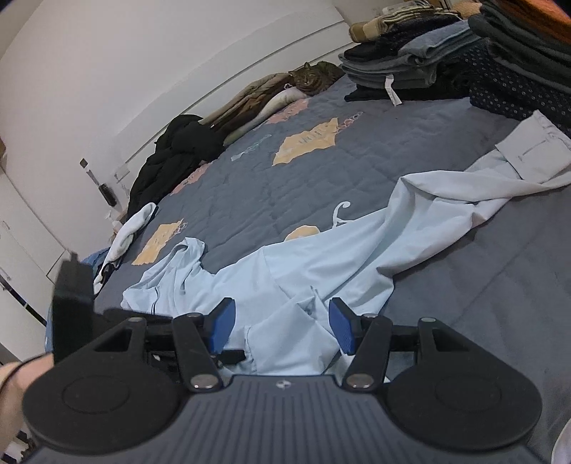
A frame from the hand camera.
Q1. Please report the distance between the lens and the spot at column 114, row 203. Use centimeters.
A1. 172.5cm

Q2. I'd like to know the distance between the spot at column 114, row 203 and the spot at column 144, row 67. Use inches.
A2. 40.2in

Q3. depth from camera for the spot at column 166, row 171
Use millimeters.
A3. 1230mm

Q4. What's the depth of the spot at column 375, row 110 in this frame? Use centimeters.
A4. 57.4cm

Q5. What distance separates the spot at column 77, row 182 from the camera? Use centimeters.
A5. 159.9cm

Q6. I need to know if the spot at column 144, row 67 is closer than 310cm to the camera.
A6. Yes

